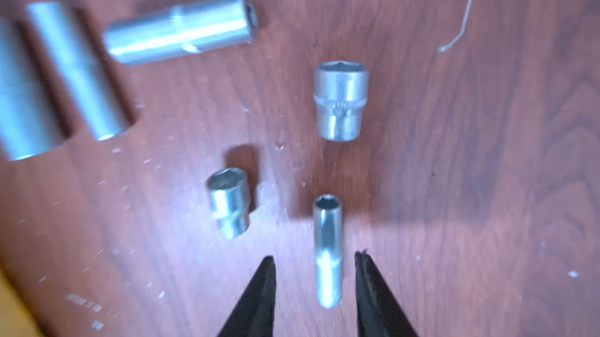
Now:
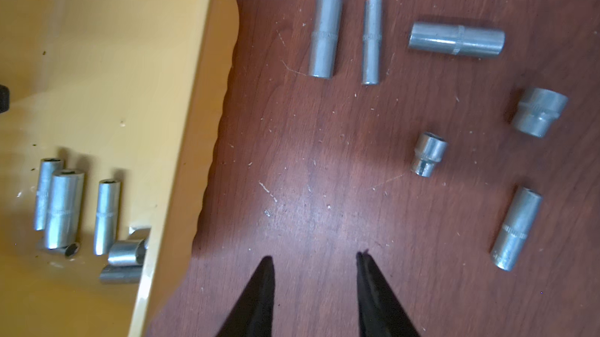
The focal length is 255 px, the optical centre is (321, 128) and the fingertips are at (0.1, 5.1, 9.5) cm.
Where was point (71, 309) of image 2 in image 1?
out of view
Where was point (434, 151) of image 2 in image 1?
[222, 206]
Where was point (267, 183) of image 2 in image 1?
[77, 292]
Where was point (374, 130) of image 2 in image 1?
[163, 187]
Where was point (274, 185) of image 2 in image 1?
[87, 292]
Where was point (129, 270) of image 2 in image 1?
out of view
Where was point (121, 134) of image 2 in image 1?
out of view
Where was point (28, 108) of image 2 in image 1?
out of view
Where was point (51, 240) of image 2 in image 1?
out of view
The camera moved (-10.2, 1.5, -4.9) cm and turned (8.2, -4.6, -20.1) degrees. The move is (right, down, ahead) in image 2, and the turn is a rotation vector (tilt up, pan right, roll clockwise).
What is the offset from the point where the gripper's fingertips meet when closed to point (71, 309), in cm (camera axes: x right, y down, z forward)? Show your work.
Match in image 1: out of view, so can't triangulate
Depth: about 16.7 cm
Right of the camera: about -16.5 cm
Down from the camera: about 11.2 cm
From the fingertips = (right, down, depth) - fingertips = (-16.5, 11.2, 16.7) - (0.1, 5.1, 9.5) = (-16.6, 6.1, 7.2) cm
Between the fingers? no
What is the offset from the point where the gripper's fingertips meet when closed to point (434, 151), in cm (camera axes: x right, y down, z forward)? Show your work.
Match in image 1: (222, 206)
Lens distortion: small
Corrected for the turn = (222, 206) rotated by (-8.2, 4.6, 20.1) degrees = (214, 207)
Parallax in x = 214 - 434 = -220 px
Pixels from centre = 214 - 321 = -107 px
Depth = (focal length * move right - pixels from centre * move ahead) / parallax = (255 * (-10.2) - (-107) * (-4.9)) / (-220) = (-2601 - 524.3) / (-220) = -3125.3 / (-220) = 14.2 cm
Right of the camera = (x - centre x) * depth / focal length = (434 - 321) * 14.2 / 255 = 6.3 cm
Down from the camera = (y - centre y) * depth / focal length = (151 - 128) * 14.2 / 255 = 1.3 cm
From the fingertips = (right, down, depth) - fingertips = (6.3, 1.3, 14.2) - (0.1, 5.1, 9.5) = (6.2, -3.8, 4.7) cm
Between the fingers? no
